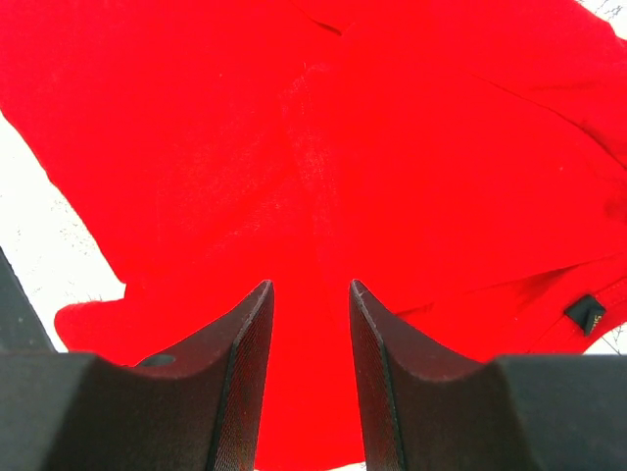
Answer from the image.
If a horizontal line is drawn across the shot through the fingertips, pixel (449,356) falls below it.
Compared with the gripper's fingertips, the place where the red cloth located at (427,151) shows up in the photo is higher.
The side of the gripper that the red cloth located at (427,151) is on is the right.
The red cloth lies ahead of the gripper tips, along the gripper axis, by 111 millimetres.
